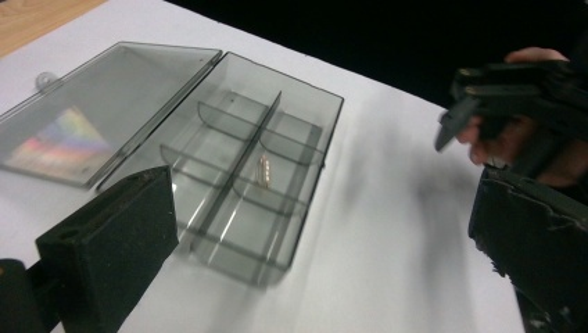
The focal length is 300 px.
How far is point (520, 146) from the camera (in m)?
0.255
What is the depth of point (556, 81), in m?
0.203
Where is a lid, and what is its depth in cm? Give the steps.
Location: (90, 110)
Opposite edges: (18, 173), (177, 47)
Span in pixels = sqrt((177 - 18)^2 + (173 - 47)^2) = 203 px
True span ≈ 18.0 cm
Distance = focal length * true span / span in pixels = 300 * 18.0 / 203 = 26.6 cm
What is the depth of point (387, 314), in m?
0.220
